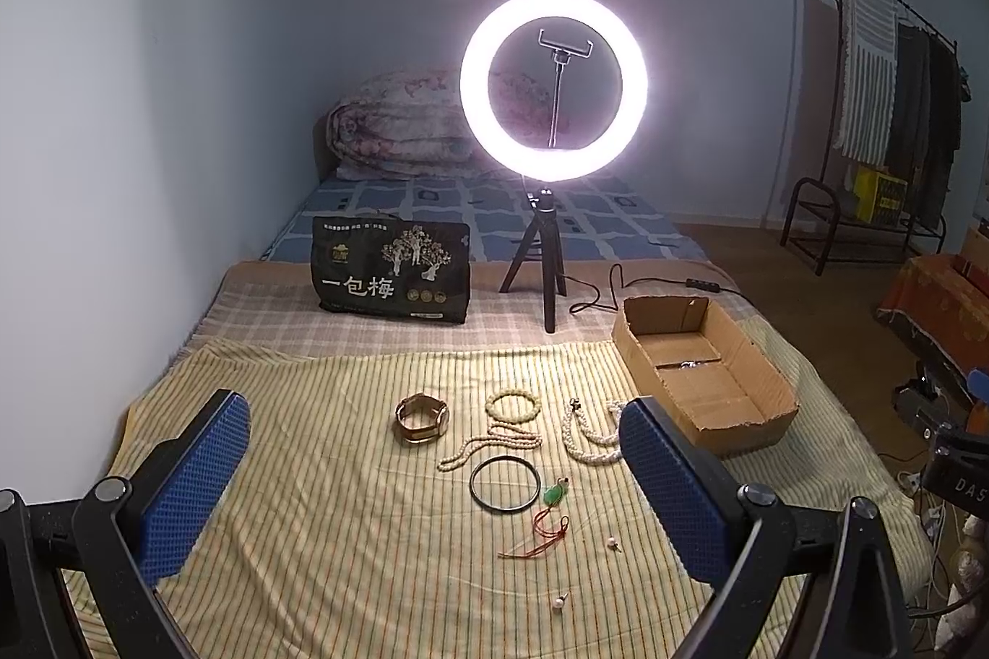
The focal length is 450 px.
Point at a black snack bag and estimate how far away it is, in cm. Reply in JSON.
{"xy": [392, 273], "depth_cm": 64.7}
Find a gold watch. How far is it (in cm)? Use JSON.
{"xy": [422, 419], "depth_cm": 48.9}
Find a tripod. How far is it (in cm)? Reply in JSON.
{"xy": [546, 238], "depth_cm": 63.6}
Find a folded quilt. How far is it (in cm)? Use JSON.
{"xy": [401, 118], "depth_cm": 128.3}
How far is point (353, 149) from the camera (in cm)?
131.0
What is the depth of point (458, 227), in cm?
62.3
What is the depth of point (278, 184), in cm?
101.7
